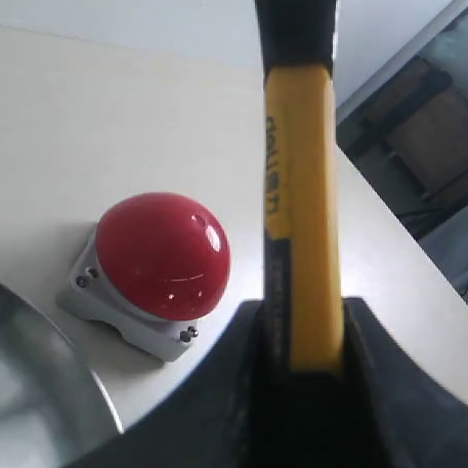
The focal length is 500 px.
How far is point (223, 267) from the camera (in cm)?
31.4
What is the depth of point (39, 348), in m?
0.26
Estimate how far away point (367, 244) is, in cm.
68.8
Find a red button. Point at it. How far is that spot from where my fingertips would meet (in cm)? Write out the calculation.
Where the fingertips would meet: pixel (302, 333), depth ≈ 12.0 cm
Red button: pixel (162, 256), depth ≈ 28.5 cm
Forward = object depth − fingertip depth = 28.5 − 12.0 = 16.5 cm
Right of the fingertips ≈ -7.7 cm
Down from the fingertips ≈ 0.0 cm
Distance = √(forward² + right² + down²) = √(16.5² + (-7.7)² + 0.0²) = 18.2 cm
